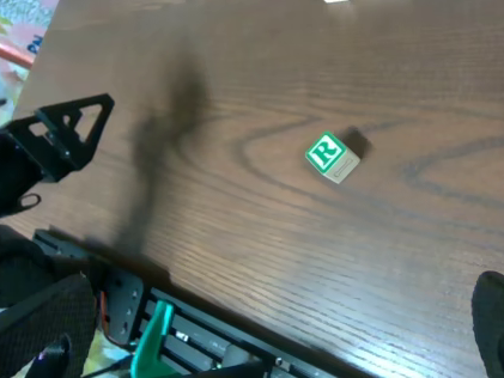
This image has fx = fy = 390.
- range to the block @ (333, 158) from gripper tips (mm): 238
